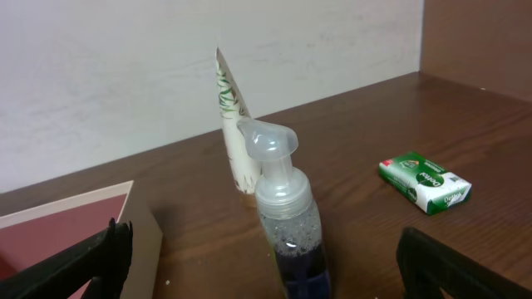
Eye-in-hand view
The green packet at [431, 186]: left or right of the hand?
right

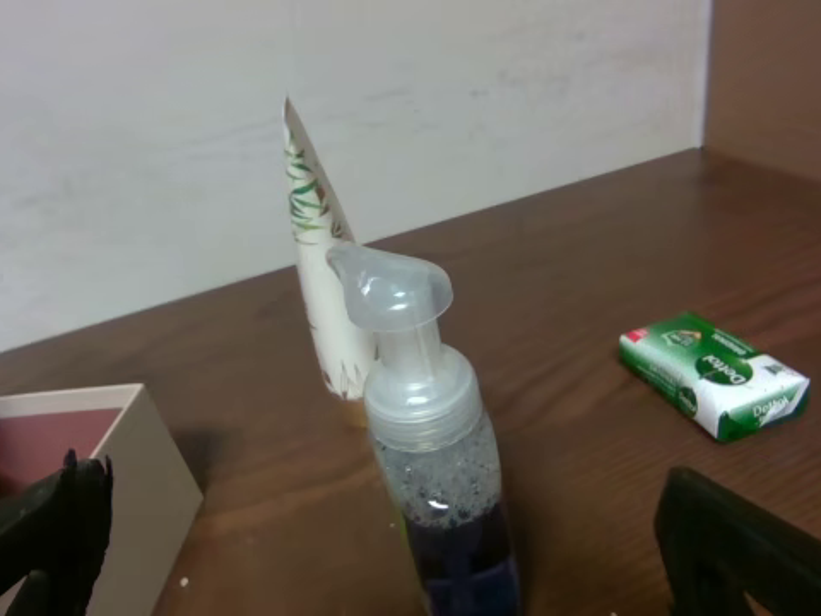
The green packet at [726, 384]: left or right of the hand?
right

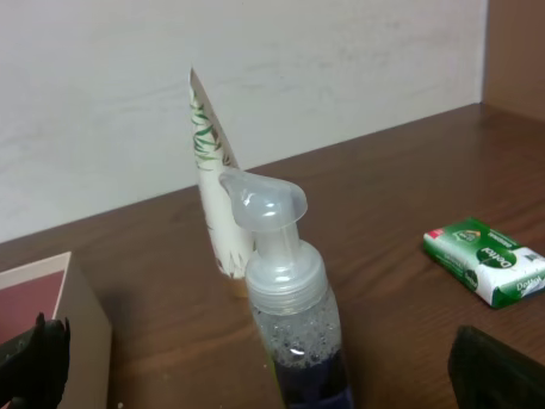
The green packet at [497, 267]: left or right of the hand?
right

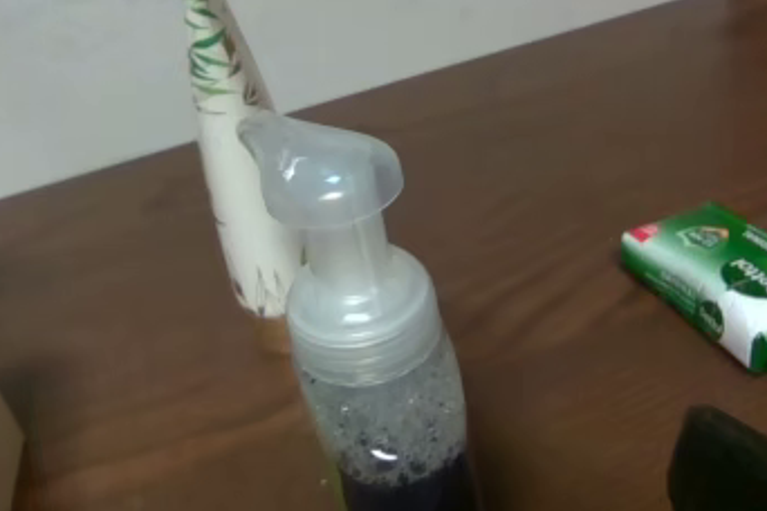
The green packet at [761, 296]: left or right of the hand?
right

